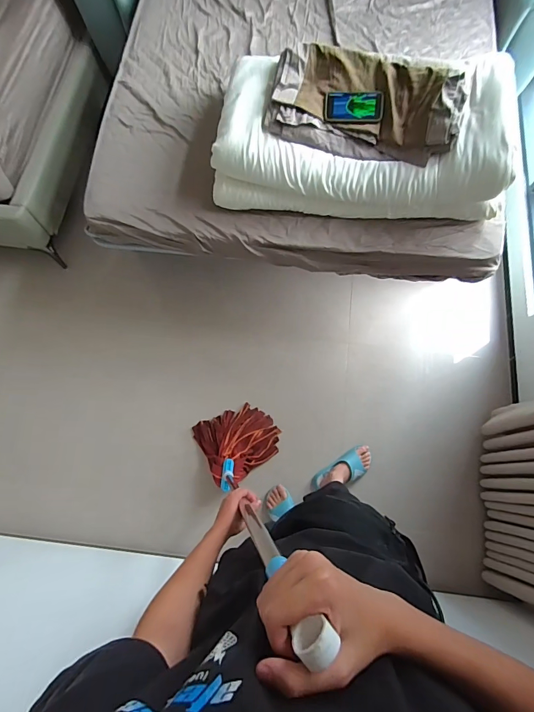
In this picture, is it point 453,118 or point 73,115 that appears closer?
point 453,118

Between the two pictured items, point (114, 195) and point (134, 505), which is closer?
point (114, 195)

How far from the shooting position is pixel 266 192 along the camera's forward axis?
3.816 feet

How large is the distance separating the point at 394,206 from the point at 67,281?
1.45m

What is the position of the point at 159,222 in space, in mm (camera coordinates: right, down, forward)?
(-355, -441, 1235)

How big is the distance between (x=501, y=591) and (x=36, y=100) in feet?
8.44

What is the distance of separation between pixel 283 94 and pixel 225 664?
4.158ft

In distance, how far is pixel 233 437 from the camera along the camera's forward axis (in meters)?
1.46

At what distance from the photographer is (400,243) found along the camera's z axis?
1.18 metres

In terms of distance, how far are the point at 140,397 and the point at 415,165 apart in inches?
53.30

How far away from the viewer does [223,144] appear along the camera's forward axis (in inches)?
42.87

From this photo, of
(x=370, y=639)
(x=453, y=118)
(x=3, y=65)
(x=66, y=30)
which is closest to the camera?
(x=370, y=639)

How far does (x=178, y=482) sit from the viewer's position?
1.55 metres

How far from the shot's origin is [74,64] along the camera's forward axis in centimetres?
171.3

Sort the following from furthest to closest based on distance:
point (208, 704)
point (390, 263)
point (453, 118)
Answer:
point (390, 263)
point (453, 118)
point (208, 704)

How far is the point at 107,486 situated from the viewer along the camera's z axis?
151.1 cm

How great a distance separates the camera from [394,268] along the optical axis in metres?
1.23

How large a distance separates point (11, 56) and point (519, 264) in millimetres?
2255

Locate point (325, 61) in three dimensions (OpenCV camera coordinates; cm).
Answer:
(16.8, -85.0, 108.0)

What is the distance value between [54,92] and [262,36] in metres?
0.92

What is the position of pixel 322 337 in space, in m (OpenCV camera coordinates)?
(0.257, -0.084, 1.690)

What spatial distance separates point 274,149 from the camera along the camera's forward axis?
43.39 inches

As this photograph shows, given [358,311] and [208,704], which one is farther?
[358,311]
